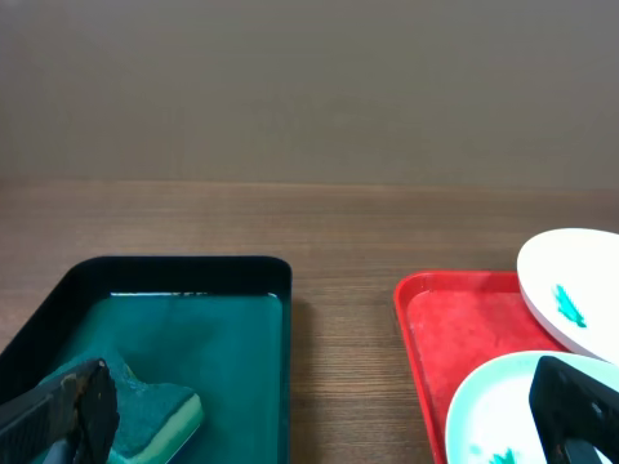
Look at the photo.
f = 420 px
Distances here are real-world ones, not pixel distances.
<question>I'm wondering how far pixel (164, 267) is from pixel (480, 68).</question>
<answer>17.7 inches</answer>
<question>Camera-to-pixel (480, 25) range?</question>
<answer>19.7 inches</answer>
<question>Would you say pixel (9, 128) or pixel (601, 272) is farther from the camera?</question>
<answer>Pixel (9, 128)</answer>
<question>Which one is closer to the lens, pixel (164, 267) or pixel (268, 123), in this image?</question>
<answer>Pixel (164, 267)</answer>
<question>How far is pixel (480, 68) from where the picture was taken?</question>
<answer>20.7 inches</answer>
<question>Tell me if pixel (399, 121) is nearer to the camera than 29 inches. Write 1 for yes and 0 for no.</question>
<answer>1</answer>
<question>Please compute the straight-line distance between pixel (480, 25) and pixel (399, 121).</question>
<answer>5.9 inches</answer>
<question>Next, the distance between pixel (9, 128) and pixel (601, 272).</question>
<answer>29.0 inches</answer>
